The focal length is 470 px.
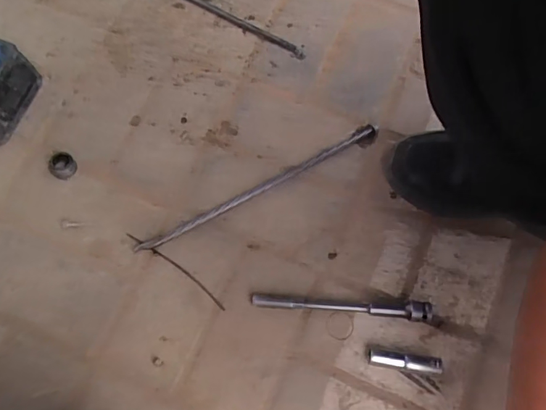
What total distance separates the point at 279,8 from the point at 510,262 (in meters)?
0.45

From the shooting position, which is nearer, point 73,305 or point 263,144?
point 73,305

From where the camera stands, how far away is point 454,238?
0.58m

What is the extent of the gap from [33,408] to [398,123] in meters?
0.55

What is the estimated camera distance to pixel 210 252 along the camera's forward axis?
1.851ft

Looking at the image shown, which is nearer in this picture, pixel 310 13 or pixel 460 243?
pixel 460 243

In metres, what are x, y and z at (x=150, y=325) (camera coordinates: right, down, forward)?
(-0.140, 0.137, 0.539)

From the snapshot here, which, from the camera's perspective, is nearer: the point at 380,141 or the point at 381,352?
the point at 381,352

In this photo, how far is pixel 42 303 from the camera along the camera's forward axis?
1.775ft

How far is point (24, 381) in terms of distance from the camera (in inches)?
20.40

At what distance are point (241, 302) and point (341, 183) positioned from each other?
0.19m

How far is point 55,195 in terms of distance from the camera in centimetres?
57.7

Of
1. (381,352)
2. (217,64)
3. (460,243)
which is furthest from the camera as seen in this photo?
(217,64)

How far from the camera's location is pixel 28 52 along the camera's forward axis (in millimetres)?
637

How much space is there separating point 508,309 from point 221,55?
1.582ft

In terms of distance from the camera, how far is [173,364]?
528mm

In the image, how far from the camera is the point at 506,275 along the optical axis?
0.57m

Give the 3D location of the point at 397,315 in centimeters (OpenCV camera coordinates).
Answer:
(14.1, 12.6, 53.7)

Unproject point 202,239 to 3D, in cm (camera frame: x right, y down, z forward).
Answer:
(-8.5, 4.2, 56.7)

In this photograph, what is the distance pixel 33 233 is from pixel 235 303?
0.25m

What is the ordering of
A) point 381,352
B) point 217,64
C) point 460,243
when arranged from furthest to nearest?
point 217,64
point 460,243
point 381,352

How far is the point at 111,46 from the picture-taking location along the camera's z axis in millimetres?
650

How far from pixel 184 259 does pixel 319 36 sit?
0.36m
